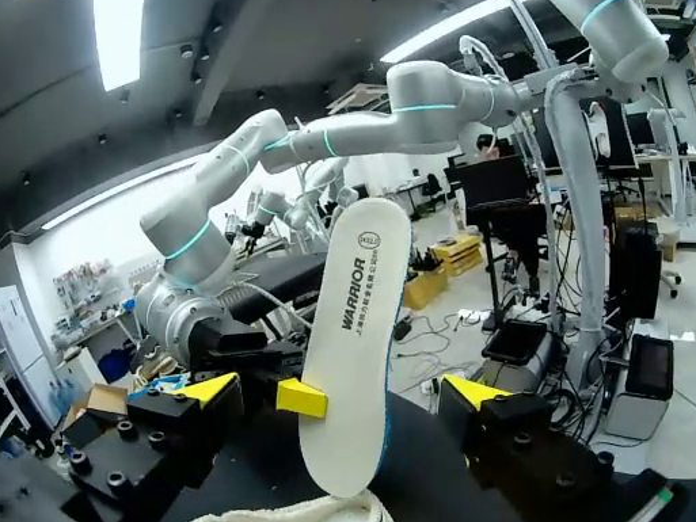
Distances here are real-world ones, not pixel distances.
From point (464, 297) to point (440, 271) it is 334 mm.
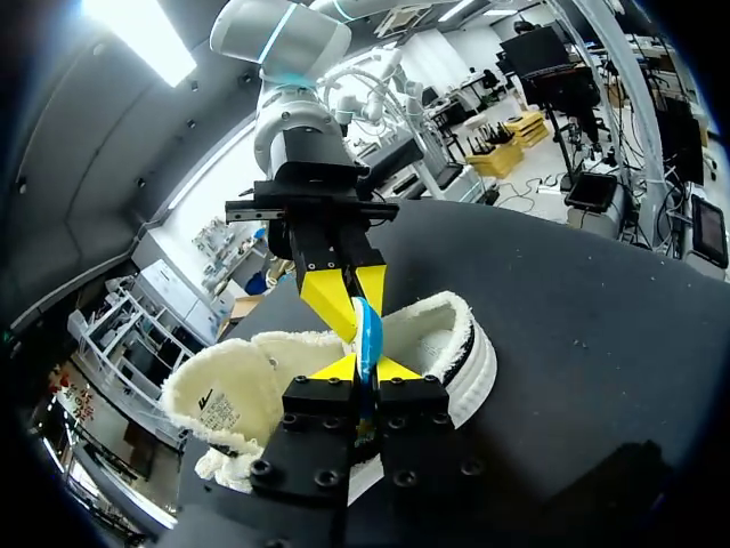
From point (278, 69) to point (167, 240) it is 5122 mm.
